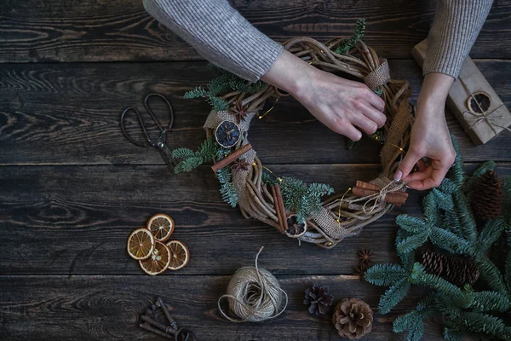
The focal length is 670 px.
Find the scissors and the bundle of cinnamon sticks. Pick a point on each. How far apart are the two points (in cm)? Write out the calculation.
Scissors: at (163, 130), depth ~ 112.7 cm
Bundle of cinnamon sticks: at (376, 190), depth ~ 103.2 cm
Offset across the image ~ 35.7 cm
Depth offset = 112.7 - 103.2 = 9.5 cm
Total distance = sqrt(offset across the image**2 + depth offset**2) = sqrt(35.7**2 + 9.5**2) = 36.9 cm
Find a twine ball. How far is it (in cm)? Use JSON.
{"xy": [254, 295], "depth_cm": 106.9}
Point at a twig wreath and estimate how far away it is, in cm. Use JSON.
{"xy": [294, 192], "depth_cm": 103.7}
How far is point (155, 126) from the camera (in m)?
1.14
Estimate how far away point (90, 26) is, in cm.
115.6
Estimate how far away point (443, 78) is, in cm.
100.4
